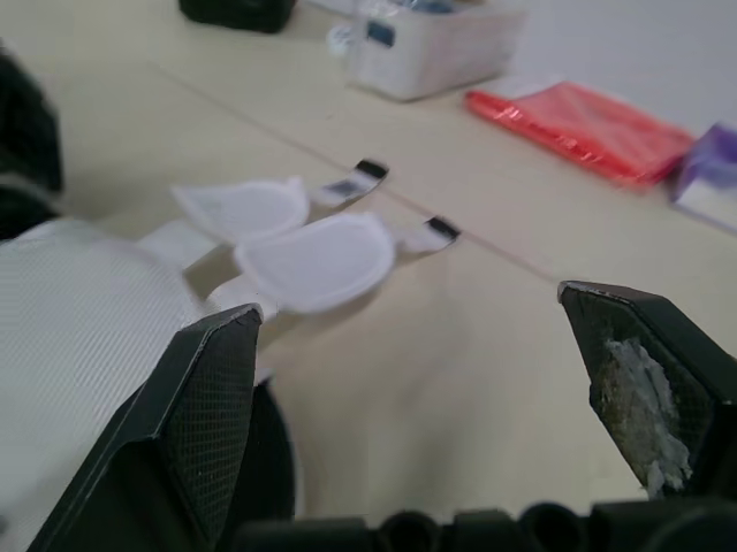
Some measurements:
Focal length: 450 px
### closer one? the spot at [20, 261] / the spot at [548, 121]
Between the spot at [20, 261] and the spot at [548, 121], the one closer to the camera is the spot at [20, 261].

### The spot at [120, 335] closer than 3 inches to the lens? Reply YES or NO.
NO

### How far does the spot at [289, 152] lie from the point of view of this shot? Give it in inches.
The camera sees the spot at [289, 152] at a depth of 14.4 inches.

### I want to know how far the spot at [317, 254] is from the camera. Give it in inches.
The spot at [317, 254] has a depth from the camera of 8.3 inches.

